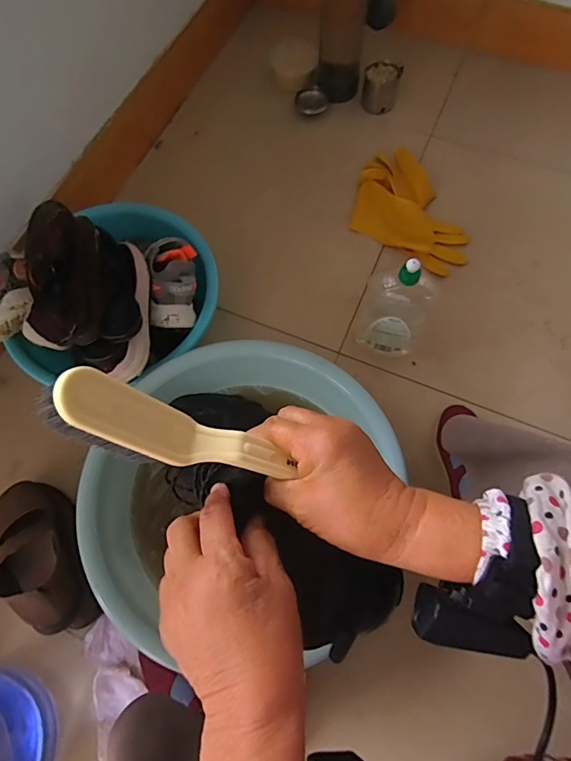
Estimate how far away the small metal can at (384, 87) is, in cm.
110.6
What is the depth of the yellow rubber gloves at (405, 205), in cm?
96.7
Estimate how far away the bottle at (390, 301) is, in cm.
75.9
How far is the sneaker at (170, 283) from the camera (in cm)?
72.8
